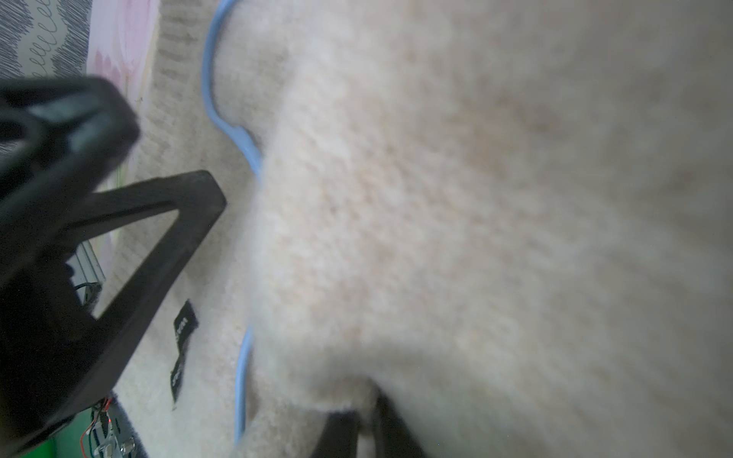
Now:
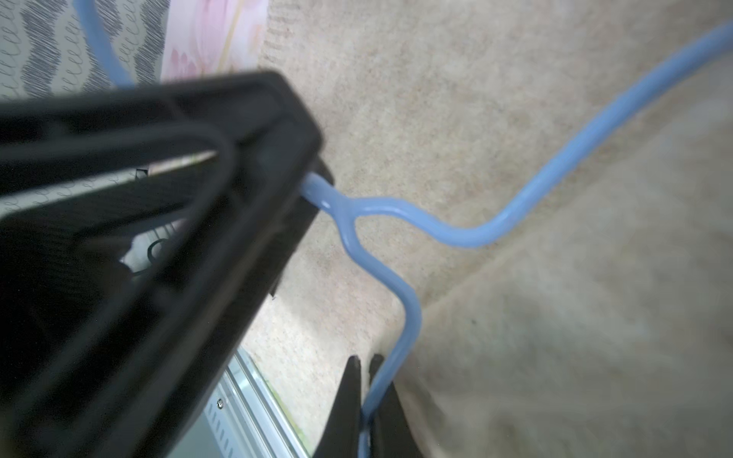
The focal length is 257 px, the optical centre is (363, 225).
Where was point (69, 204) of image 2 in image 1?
moved
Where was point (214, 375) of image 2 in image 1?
moved
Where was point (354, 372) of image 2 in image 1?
on the gripper
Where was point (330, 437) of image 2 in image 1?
on the gripper
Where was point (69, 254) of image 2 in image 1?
moved
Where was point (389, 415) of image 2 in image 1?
on the gripper
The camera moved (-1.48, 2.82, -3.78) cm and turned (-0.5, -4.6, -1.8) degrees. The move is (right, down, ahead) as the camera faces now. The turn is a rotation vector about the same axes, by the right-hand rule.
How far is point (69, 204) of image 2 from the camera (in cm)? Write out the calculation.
Match in image 1: it moved, so can't triangulate
Depth by eye ~ 6.3 cm
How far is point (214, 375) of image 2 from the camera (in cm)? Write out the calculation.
Match in image 1: it moved, so can't triangulate
Depth by eye ~ 6.2 cm
